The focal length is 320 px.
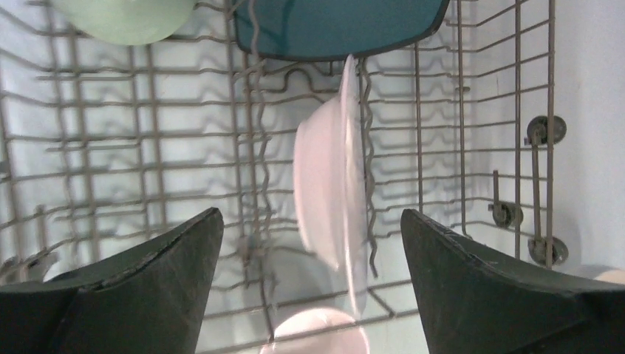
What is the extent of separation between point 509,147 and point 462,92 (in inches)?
3.98

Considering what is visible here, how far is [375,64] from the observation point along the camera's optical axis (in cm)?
34.0

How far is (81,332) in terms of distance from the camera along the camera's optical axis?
6.0cm

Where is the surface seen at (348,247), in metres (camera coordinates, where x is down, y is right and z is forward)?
(0.038, 0.019, 0.170)

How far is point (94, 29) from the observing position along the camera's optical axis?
25.6cm

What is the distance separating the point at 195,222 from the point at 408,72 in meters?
0.306

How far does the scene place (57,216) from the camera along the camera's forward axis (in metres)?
0.272

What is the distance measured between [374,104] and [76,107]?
0.278 meters

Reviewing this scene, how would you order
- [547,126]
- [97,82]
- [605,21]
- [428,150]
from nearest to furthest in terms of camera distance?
[97,82] → [547,126] → [428,150] → [605,21]

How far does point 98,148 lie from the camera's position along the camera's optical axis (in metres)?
0.272

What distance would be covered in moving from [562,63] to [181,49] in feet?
1.543

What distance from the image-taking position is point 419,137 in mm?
356

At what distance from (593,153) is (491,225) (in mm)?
220

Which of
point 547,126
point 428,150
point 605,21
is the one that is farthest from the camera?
point 605,21

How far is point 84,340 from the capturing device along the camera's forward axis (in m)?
0.062

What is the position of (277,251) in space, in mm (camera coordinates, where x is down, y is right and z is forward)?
(77, -36, 326)

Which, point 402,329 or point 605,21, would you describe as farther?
point 605,21

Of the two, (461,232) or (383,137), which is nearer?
(383,137)

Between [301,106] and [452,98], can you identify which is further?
[452,98]

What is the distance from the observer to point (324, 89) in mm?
326

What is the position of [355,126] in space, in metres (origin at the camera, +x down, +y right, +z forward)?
(-0.028, 0.024, 0.174)

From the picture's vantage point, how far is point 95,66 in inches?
10.69

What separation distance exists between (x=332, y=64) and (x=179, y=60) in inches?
5.82
